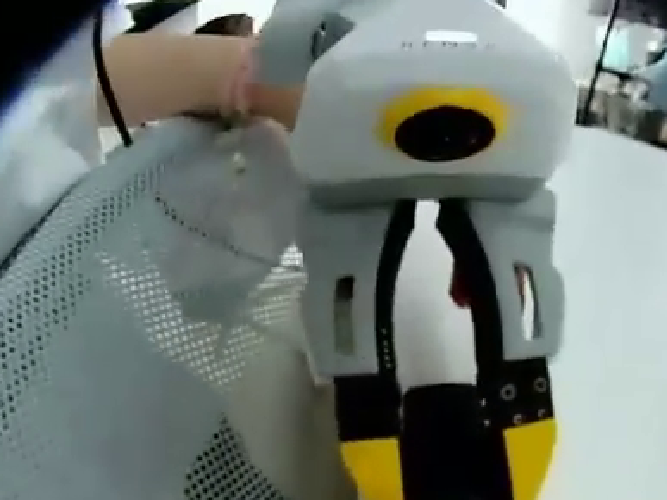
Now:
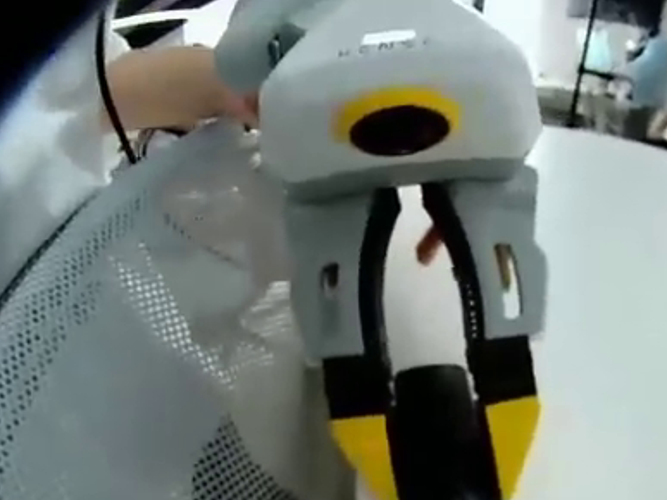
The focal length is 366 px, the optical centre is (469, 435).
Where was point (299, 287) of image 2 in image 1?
[310, 296]
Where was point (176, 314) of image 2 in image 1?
[171, 313]
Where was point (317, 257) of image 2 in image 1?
[334, 269]
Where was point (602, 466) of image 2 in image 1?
[612, 490]
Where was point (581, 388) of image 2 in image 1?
[594, 407]
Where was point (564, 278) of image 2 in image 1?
[578, 286]
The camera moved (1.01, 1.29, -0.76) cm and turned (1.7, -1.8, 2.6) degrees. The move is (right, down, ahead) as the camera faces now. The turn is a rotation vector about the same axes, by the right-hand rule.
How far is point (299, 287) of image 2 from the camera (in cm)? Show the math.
Same point in image 1: (310, 296)
Lens distortion: too large to triangulate
Depth by eye ≈ 11.1 cm
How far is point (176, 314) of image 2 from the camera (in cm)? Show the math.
Same point in image 1: (171, 313)
Lens distortion: too large to triangulate
Depth by eye ≈ 14.5 cm
